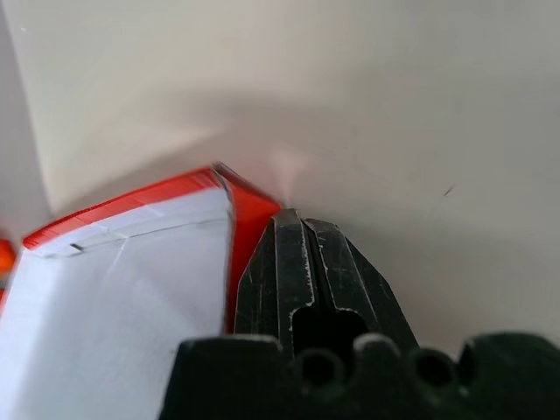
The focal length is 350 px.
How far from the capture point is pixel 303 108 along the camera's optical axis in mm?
101

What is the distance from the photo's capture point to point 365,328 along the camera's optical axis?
5.9cm

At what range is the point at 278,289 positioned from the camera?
6.4 cm

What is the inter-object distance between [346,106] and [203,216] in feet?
0.19

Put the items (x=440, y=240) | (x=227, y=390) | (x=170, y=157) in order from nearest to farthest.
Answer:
(x=227, y=390), (x=440, y=240), (x=170, y=157)

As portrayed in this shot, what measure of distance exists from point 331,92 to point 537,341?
0.240ft

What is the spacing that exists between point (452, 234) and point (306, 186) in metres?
0.04

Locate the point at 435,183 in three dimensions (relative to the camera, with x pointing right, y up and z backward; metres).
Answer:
(0.040, 0.006, -0.087)

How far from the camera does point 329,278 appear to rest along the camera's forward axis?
67mm

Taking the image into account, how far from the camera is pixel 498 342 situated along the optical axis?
5.4cm

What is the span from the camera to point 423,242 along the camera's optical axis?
0.302ft

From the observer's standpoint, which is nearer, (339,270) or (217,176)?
(339,270)

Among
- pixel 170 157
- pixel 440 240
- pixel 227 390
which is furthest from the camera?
pixel 170 157

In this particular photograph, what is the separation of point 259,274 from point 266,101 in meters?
0.06

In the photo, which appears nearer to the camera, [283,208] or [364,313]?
[364,313]

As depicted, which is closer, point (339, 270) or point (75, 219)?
point (339, 270)

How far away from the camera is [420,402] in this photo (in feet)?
0.16

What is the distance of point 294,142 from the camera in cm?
10.4

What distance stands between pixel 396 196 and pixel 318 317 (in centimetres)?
4.5

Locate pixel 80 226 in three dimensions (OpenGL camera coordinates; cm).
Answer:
(-8.7, -0.8, -15.3)

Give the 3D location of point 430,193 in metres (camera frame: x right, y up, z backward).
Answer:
(0.040, 0.004, -0.088)

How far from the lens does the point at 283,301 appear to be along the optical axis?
62 mm

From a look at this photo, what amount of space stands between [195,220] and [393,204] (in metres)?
0.07
